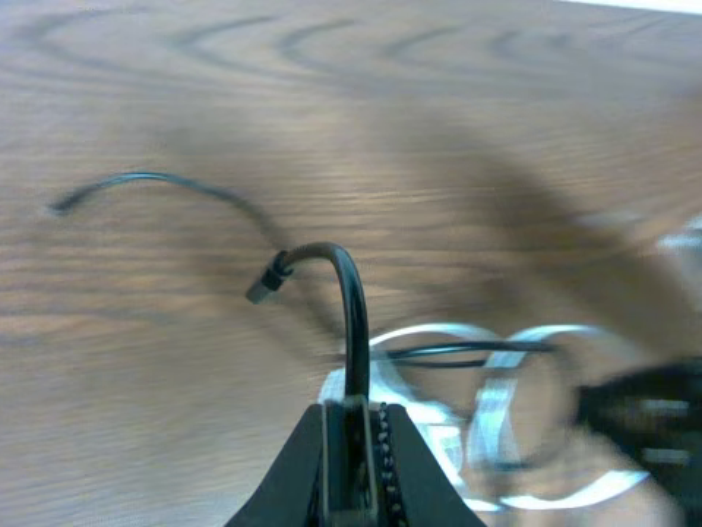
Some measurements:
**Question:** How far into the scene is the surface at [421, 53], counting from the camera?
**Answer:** Looks like 19.0 in.

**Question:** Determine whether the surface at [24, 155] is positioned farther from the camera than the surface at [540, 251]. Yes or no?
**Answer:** No.

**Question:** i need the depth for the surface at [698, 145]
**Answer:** I'd estimate 21.7 in.

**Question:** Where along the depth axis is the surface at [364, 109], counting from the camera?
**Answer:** 17.2 in.

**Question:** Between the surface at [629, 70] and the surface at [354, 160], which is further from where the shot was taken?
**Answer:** The surface at [629, 70], by depth.

